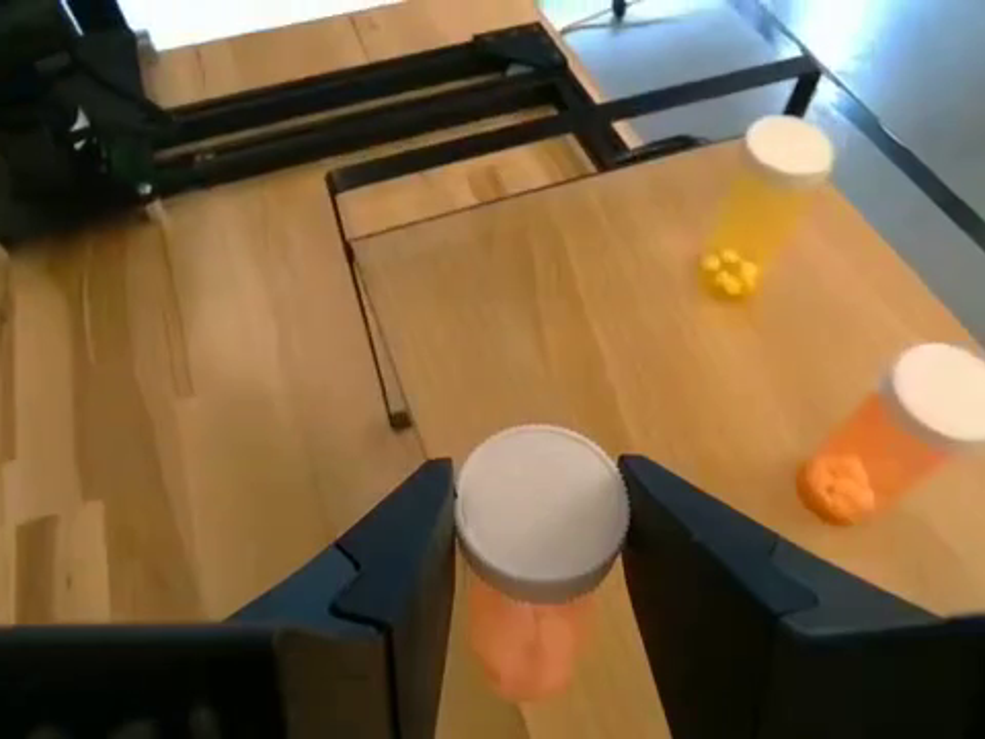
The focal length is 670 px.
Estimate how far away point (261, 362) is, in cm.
40.1
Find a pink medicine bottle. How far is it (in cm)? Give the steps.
Location: (542, 493)
Edges: (470, 570), (618, 552)
Span in pixels = sqrt((618 - 470)^2 + (570 - 552)^2) = 149 px
Real span ≈ 2.1 cm
Depth = focal length * real span / span in pixels = 670 * 2.1 / 149 = 9.4 cm
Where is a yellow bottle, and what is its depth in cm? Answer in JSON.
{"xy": [784, 167], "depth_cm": 19.3}
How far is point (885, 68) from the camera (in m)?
1.961
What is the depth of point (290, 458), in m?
0.368
